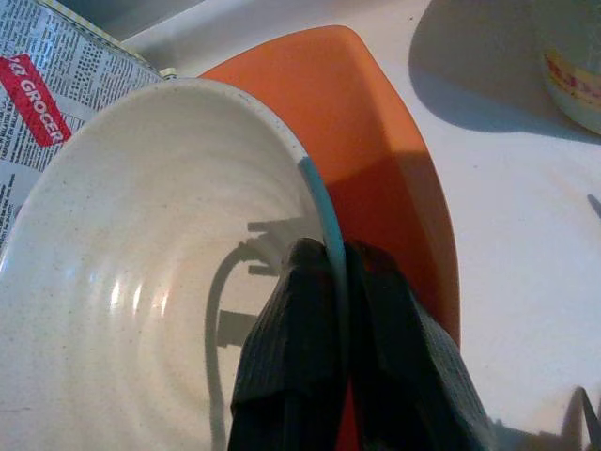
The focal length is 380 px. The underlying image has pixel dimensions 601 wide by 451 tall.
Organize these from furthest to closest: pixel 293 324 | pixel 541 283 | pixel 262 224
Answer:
pixel 262 224 → pixel 541 283 → pixel 293 324

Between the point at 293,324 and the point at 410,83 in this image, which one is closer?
the point at 293,324

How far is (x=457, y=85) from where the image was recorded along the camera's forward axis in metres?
0.148

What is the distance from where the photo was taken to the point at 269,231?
140 millimetres

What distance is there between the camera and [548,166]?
12.5cm

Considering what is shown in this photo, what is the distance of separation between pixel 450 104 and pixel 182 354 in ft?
0.479

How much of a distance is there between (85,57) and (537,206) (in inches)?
8.27

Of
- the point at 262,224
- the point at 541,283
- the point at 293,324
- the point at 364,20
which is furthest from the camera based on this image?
the point at 364,20

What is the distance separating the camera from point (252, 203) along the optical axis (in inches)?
5.53

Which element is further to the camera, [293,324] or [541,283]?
[541,283]

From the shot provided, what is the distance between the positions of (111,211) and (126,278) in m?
0.030

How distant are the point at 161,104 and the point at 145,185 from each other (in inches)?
1.62

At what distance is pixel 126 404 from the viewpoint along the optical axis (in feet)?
0.495

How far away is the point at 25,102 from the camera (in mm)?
166

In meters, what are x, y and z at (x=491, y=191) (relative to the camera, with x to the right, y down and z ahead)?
(0.065, -0.012, 0.131)

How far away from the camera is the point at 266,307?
75 millimetres

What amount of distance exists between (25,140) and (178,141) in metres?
0.078

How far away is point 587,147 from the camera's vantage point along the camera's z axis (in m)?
0.120

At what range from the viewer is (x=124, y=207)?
16.0cm

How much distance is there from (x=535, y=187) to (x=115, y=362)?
0.174m

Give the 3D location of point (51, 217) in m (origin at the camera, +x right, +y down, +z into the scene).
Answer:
(-0.106, -0.003, 0.157)

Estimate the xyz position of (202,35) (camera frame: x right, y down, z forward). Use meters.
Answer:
(-0.062, -0.115, 0.229)
